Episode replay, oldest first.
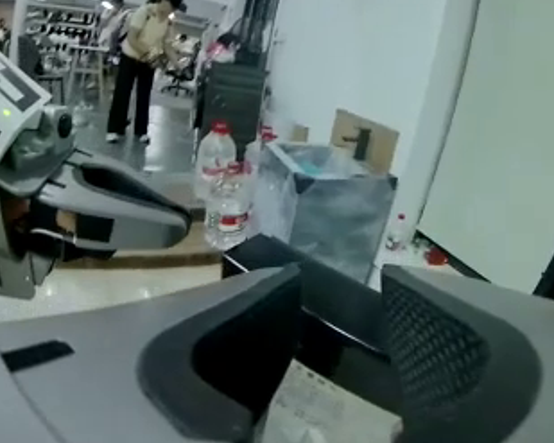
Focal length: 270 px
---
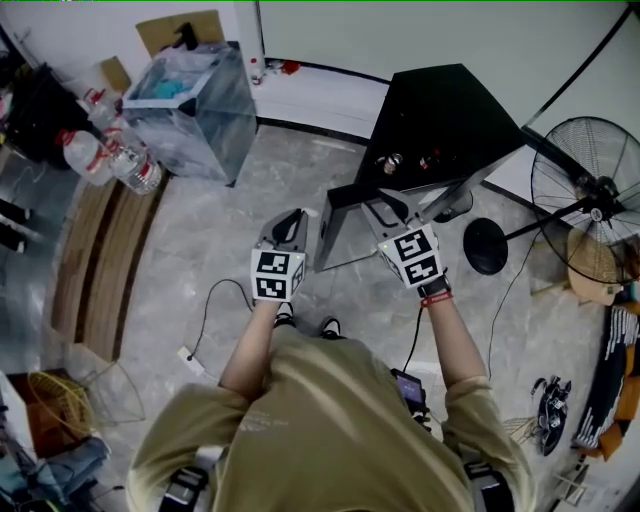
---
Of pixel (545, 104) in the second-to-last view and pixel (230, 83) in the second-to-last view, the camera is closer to pixel (545, 104) in the second-to-last view.
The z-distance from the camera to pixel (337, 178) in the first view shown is 41.3 in.
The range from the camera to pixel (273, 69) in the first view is 105.2 in.
